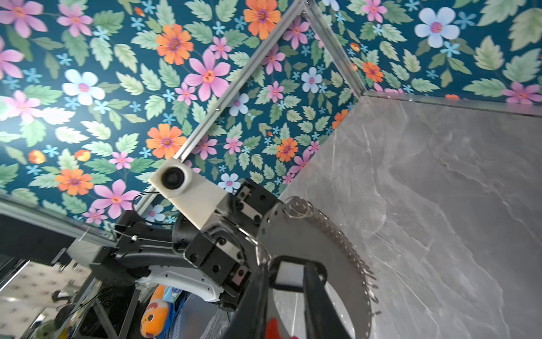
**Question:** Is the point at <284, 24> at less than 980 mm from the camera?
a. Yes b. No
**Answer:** a.

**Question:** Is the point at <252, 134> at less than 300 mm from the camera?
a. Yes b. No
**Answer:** b.

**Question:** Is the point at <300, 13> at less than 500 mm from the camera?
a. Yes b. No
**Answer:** b.

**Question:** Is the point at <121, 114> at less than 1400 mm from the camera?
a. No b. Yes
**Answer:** b.

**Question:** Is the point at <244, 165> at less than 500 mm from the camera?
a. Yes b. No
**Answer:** b.

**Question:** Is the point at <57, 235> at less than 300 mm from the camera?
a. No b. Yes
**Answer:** a.

